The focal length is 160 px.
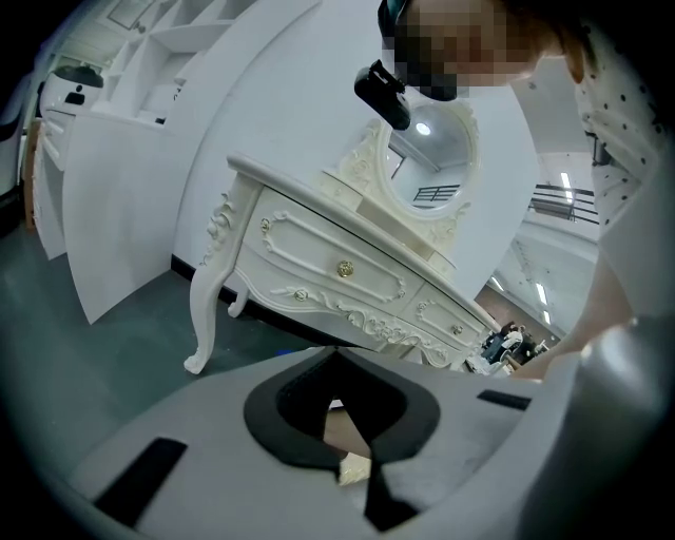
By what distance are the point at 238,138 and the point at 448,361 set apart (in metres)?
1.205

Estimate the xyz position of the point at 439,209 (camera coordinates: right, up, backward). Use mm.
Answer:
(486, 288, -650)

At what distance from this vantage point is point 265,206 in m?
0.251

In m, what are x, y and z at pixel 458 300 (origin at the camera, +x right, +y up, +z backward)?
(0.320, -0.079, -0.356)

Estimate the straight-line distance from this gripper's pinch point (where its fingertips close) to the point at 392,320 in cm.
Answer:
31.7

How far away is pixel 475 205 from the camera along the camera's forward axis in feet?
2.125

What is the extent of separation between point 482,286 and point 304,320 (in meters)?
1.209

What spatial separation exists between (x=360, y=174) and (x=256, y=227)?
0.496 metres

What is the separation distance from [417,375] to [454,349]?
0.549 meters

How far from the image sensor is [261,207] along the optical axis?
0.832 ft

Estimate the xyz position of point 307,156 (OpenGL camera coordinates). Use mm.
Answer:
(-116, 458, -559)

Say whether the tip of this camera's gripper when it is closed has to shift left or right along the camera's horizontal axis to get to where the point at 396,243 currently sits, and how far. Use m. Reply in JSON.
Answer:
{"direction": "right", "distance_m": 0.103}

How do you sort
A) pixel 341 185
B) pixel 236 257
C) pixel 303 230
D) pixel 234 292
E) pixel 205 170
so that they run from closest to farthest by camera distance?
1. pixel 303 230
2. pixel 236 257
3. pixel 341 185
4. pixel 205 170
5. pixel 234 292

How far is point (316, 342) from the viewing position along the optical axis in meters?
0.954

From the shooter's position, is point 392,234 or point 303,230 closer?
point 303,230

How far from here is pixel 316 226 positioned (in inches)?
10.16

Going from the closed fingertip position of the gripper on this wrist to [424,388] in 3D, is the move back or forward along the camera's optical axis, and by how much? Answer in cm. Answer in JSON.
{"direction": "back", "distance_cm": 5.8}

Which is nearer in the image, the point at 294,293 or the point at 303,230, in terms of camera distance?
the point at 303,230

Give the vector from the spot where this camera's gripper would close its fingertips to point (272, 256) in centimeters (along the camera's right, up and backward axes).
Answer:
(-12.2, 7.7, -16.4)

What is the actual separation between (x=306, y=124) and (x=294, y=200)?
544 millimetres

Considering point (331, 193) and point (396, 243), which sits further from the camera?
point (331, 193)

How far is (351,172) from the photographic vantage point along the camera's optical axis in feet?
1.871

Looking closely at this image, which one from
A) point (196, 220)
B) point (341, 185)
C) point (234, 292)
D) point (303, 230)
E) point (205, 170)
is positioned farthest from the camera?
point (234, 292)

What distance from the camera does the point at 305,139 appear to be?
1.742 ft

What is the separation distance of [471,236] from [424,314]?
26.79 inches

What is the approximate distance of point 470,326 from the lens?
38.8 centimetres

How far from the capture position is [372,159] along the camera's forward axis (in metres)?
0.555
